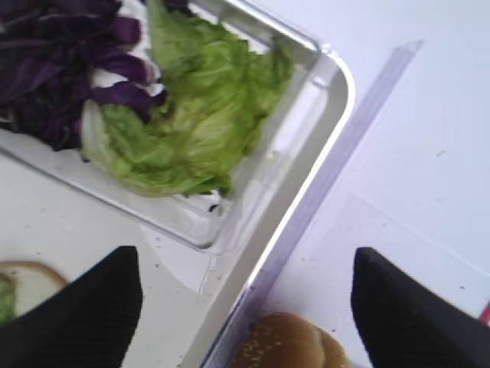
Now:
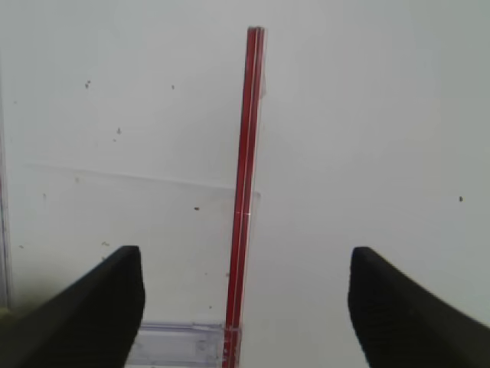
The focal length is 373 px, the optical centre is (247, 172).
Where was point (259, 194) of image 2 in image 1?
out of view
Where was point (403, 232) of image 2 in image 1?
out of view
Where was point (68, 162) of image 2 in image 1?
[386, 209]
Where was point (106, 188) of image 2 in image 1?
[403, 242]
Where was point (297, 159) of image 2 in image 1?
out of view
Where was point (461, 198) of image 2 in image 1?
out of view
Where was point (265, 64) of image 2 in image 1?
out of view
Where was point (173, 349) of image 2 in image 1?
out of view
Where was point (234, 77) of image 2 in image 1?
out of view
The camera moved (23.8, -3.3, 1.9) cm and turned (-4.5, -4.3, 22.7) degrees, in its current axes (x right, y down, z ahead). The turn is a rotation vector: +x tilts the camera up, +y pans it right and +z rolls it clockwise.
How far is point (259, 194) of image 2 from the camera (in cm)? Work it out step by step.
Match in image 1: out of view, so can't triangulate
Depth ≈ 25.8 cm
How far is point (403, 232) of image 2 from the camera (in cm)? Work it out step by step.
Match in image 1: out of view, so can't triangulate
Depth ≈ 26.9 cm
